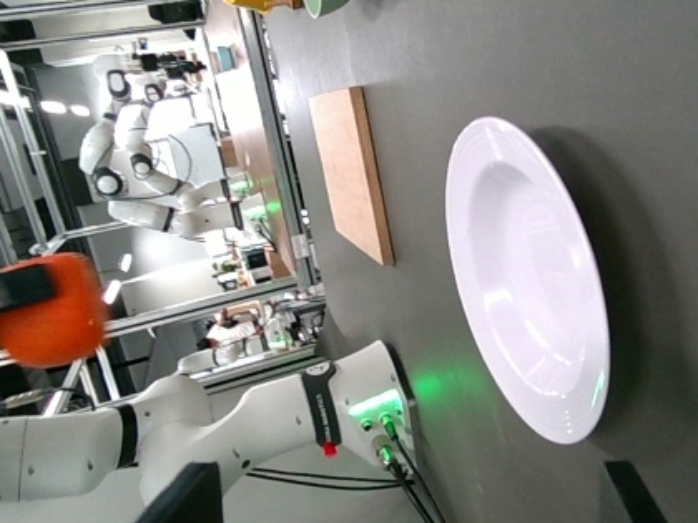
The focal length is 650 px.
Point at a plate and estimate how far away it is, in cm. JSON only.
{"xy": [525, 269], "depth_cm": 46.8}
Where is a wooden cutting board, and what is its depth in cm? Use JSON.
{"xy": [341, 120], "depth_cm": 89.6}
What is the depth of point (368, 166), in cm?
84.1
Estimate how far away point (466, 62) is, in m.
0.501
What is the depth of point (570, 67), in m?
0.366
